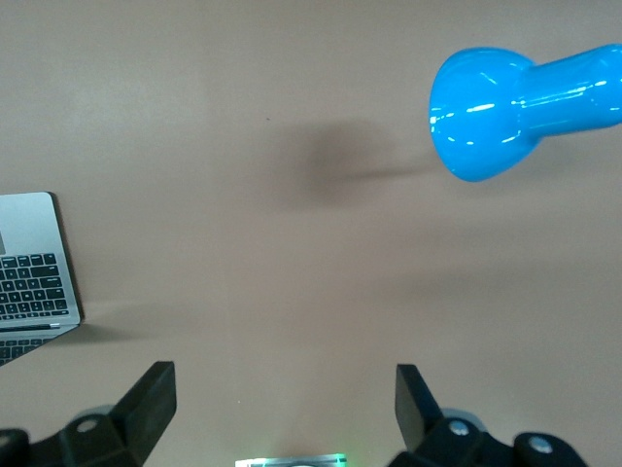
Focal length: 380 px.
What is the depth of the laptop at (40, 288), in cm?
59.4
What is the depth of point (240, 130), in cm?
54.0
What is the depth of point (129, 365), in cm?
61.8
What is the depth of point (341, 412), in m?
0.651
